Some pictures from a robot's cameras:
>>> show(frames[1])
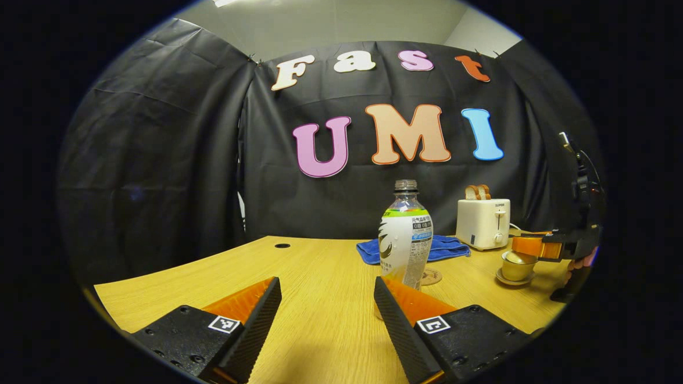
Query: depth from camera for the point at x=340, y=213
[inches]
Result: About 35.4 in
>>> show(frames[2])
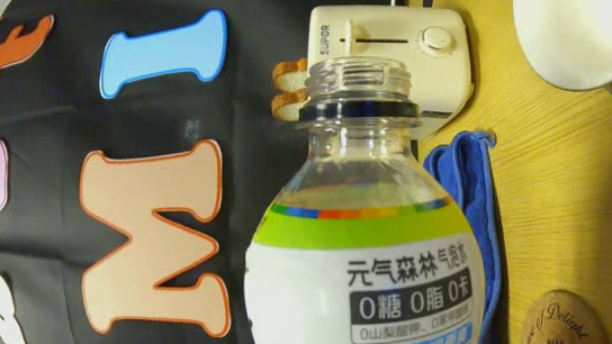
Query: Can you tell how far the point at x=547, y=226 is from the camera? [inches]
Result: About 8.4 in
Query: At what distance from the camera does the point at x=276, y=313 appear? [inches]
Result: About 2.8 in
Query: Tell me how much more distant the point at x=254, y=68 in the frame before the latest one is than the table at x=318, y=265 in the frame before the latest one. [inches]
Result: About 25.4 in
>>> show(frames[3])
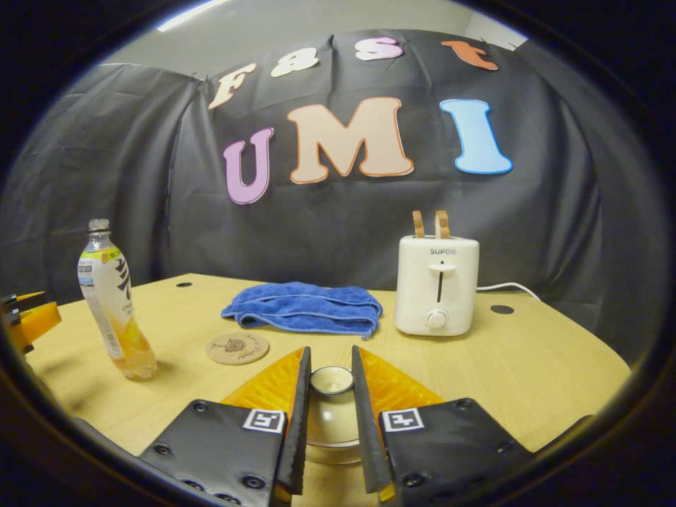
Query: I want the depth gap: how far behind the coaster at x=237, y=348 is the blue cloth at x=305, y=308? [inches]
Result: About 4.5 in
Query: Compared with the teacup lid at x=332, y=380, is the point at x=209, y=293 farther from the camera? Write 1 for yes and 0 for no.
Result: 1
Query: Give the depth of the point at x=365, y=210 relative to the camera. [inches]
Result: About 27.1 in
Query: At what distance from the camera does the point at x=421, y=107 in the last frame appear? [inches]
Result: About 22.2 in
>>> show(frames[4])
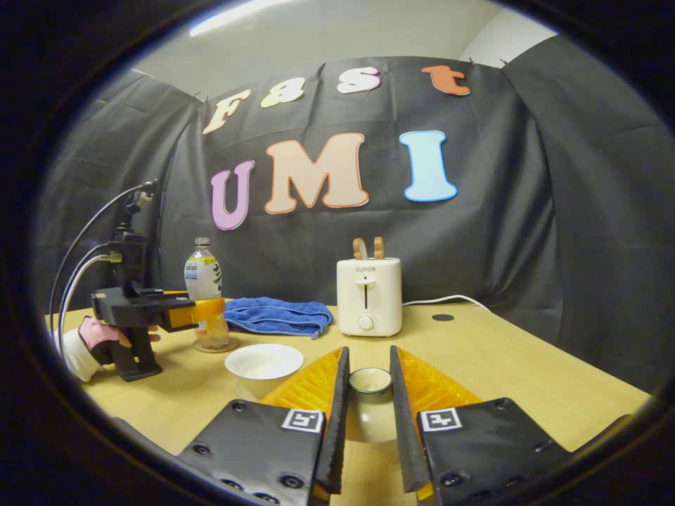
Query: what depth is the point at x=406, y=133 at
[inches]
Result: About 28.8 in
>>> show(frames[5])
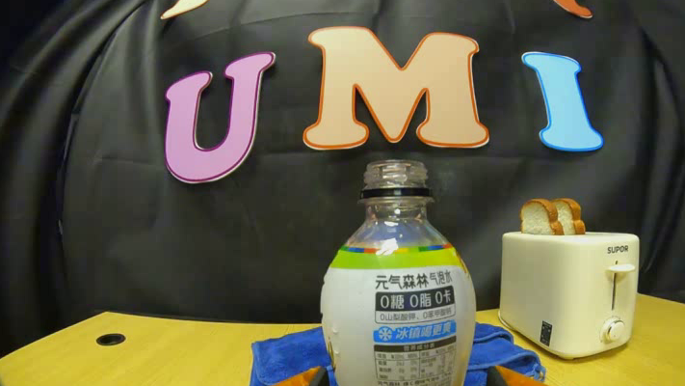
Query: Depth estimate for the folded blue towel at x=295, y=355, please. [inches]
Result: About 12.0 in
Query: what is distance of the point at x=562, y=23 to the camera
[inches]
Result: About 26.1 in
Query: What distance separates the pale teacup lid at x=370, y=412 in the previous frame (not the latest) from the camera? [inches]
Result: About 3.6 in
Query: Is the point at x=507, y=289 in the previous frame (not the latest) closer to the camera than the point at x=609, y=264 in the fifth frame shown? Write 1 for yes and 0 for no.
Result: 0
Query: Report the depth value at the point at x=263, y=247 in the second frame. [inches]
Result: About 3.1 in
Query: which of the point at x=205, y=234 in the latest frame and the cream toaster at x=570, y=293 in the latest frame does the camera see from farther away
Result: The point at x=205, y=234 in the latest frame
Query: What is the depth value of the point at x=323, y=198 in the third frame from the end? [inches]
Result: About 28.7 in
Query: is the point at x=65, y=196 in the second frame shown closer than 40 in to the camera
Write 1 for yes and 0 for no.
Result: 1
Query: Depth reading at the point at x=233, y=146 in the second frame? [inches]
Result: About 28.1 in
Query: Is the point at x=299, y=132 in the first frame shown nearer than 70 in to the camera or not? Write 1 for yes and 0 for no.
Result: 1
